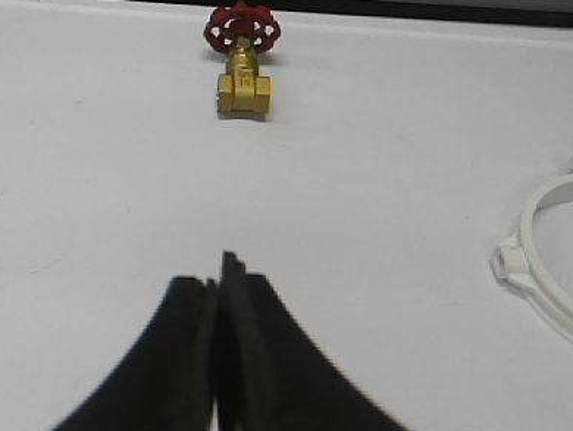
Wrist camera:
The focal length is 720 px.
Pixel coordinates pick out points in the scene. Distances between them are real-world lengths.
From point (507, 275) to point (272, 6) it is 28 centimetres.
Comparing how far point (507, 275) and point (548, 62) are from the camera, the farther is point (548, 62).
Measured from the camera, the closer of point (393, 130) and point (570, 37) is point (393, 130).
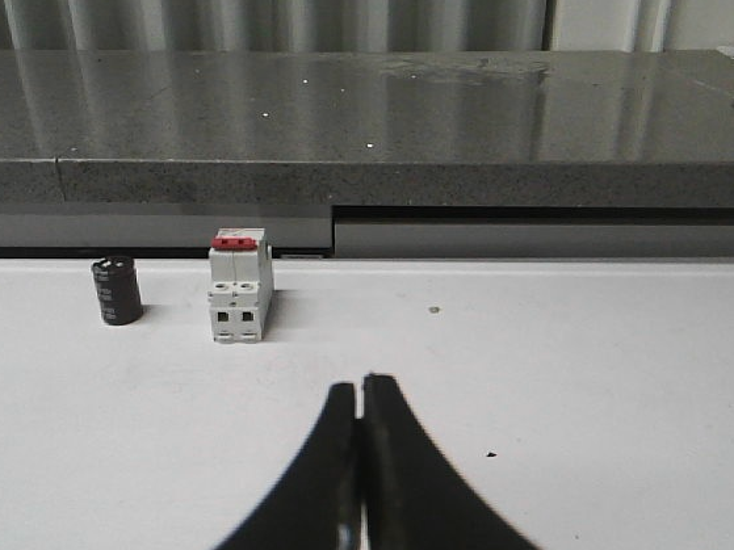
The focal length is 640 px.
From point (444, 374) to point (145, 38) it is 89 centimetres.
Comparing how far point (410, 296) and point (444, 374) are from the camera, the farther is point (410, 296).
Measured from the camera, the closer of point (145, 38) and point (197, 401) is point (197, 401).
